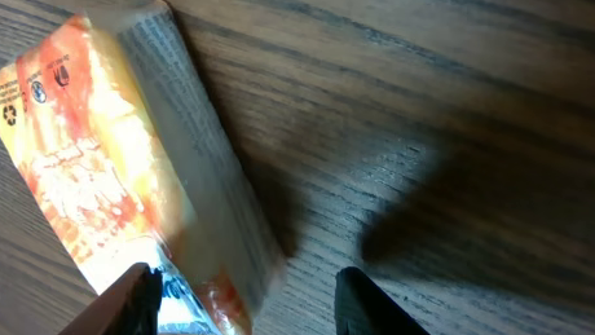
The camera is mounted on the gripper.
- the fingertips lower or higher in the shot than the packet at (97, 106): lower
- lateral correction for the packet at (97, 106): left
